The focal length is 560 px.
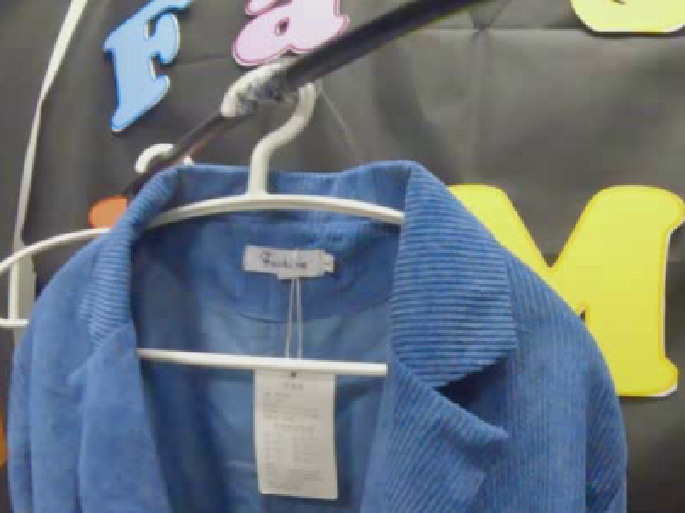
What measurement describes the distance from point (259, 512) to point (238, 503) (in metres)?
0.015

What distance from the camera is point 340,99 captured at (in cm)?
81.3

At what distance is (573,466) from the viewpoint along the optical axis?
0.224m

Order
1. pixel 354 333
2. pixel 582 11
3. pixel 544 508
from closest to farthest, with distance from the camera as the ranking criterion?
pixel 544 508 → pixel 354 333 → pixel 582 11

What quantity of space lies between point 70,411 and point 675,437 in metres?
0.664

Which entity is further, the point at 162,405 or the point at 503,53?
the point at 503,53

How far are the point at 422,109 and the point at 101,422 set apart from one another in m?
0.652

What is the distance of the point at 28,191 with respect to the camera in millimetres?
1032

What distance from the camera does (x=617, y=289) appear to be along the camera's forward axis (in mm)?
610

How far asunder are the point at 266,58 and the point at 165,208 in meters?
0.664

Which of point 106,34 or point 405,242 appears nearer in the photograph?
point 405,242

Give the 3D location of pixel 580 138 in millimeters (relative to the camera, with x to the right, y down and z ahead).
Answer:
(311, -193, 672)

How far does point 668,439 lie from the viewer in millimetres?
557

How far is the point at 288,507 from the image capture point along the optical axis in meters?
0.305

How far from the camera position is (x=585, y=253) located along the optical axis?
63.4 cm

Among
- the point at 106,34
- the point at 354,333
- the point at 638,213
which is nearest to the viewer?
the point at 354,333

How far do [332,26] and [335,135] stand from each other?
0.774 feet

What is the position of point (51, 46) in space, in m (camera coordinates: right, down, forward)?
(-0.694, -0.578, 1.044)

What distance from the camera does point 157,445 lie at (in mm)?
279

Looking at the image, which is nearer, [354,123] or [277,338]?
[277,338]

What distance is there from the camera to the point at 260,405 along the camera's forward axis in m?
0.303

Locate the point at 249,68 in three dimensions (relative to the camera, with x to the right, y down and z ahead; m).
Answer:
(-0.173, -0.374, 0.891)

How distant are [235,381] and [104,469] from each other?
0.329 ft
